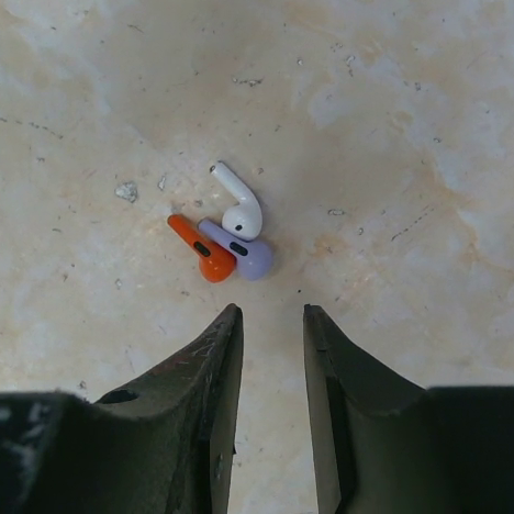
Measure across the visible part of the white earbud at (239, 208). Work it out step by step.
Real size ≈ 2.7 cm
Endpoints: (232, 172), (246, 240)
Apparent size = √((246 − 232)² + (240 − 172)²) = 69 px
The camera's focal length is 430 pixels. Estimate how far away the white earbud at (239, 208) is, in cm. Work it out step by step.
Depth = focal length × real size ÷ apparent size = 430 × 2.7 ÷ 69 = 16.8 cm
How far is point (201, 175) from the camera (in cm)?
17.3
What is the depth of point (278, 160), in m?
0.172
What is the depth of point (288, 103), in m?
0.167
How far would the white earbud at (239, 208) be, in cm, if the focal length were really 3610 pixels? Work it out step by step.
Depth = focal length × real size ÷ apparent size = 3610 × 2.7 ÷ 69 = 141.3 cm
